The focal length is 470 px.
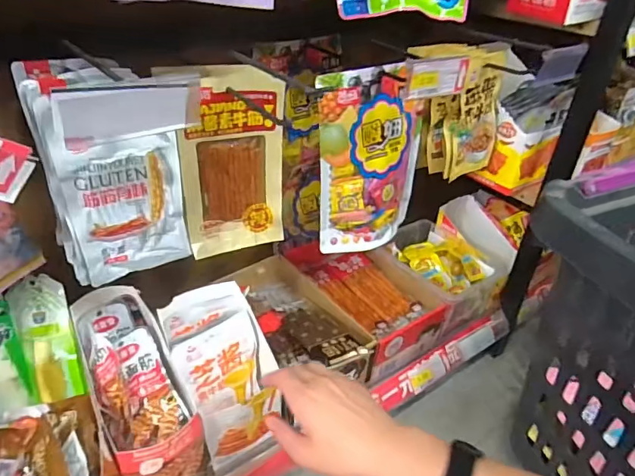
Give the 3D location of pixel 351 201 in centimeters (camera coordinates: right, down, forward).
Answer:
(4.7, -5.0, 64.9)

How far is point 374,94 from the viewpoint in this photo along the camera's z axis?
1.980 ft

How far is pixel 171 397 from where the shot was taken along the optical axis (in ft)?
1.86

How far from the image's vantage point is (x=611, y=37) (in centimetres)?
64.3

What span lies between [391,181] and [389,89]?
12.9cm

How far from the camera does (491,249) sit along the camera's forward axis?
3.076 feet

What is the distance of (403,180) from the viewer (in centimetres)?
70.5

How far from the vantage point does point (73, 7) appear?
590 millimetres

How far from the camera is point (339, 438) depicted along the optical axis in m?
0.40

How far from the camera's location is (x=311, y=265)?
0.84m

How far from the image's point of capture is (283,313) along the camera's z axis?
0.74 m

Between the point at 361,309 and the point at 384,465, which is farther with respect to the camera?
the point at 361,309

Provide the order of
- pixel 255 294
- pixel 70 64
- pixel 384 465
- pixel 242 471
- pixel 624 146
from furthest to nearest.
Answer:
pixel 624 146 → pixel 255 294 → pixel 242 471 → pixel 70 64 → pixel 384 465

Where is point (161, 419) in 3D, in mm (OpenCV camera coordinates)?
(-183, 213, 552)

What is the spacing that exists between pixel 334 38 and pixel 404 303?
0.44m

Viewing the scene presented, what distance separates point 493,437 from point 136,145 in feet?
2.29

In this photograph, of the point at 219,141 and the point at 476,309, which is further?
the point at 476,309

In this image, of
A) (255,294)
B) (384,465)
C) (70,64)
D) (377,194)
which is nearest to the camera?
(384,465)

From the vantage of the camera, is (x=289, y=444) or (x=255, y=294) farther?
(x=255, y=294)

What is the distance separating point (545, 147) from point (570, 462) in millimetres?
476

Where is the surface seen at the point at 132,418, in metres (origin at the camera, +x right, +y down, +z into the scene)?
(-0.213, 0.209, 0.543)

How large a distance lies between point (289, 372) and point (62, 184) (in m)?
0.28

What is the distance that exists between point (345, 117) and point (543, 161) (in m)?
0.40
